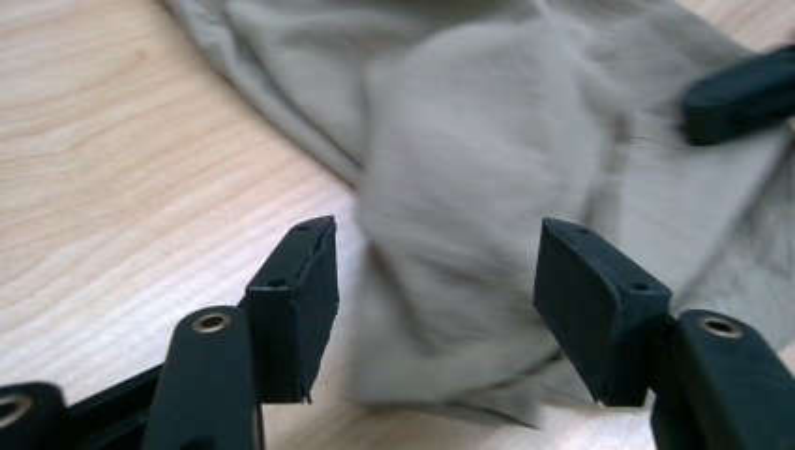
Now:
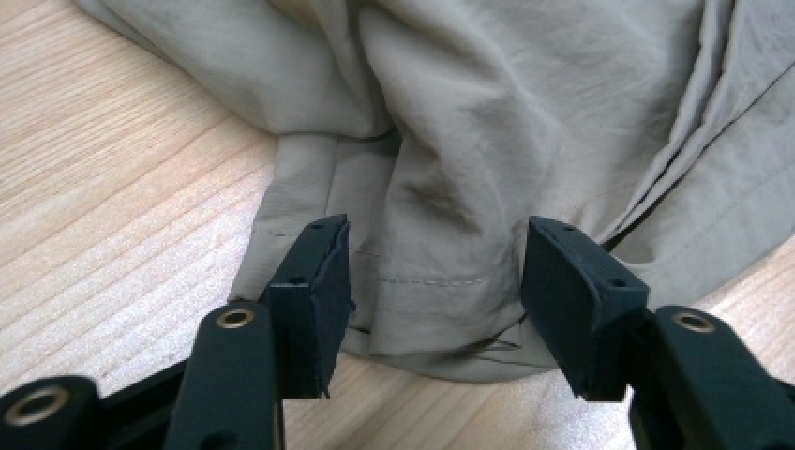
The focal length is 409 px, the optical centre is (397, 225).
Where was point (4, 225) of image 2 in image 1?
[200, 190]
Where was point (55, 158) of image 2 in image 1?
[228, 149]
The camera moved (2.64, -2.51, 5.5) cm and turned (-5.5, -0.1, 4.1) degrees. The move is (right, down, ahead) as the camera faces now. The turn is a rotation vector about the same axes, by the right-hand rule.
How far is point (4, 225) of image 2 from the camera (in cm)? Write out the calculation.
Match in image 1: (200, 190)
Lens distortion: small
Without the rotation = (200, 190) rotated by (5.5, 0.1, -4.1) degrees = (195, 164)
Parallax in x = 195 - 4 = 191 px
Pixels from centre = 195 - 397 = -202 px
Depth = (focal length × move right - pixels from centre × move ahead) / parallax = (409 × 2.64 - (-202) × 5.5) / 191 = (1079.76 - (-1111)) / 191 = 2190.76 / 191 = 11.5 cm
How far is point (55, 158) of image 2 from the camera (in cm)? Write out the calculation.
Match in image 1: (228, 149)
Lens distortion: small
Without the rotation = (228, 149) rotated by (5.5, 0.1, -4.1) degrees = (219, 120)
Parallax in x = 219 - 55 = 164 px
Pixels from centre = 219 - 397 = -178 px
Depth = (focal length × move right - pixels from centre × move ahead) / parallax = (409 × 2.64 - (-178) × 5.5) / 164 = (1079.76 - (-979)) / 164 = 2058.76 / 164 = 12.6 cm
